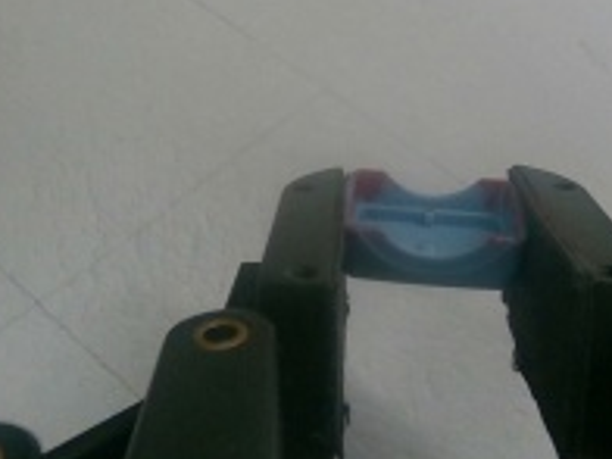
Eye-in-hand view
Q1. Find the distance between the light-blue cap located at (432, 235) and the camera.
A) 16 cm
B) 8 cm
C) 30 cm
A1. B

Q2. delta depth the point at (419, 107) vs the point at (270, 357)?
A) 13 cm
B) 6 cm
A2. A

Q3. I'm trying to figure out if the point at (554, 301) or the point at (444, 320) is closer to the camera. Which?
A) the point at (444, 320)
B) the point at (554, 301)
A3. B

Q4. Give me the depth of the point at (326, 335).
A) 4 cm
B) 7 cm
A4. B

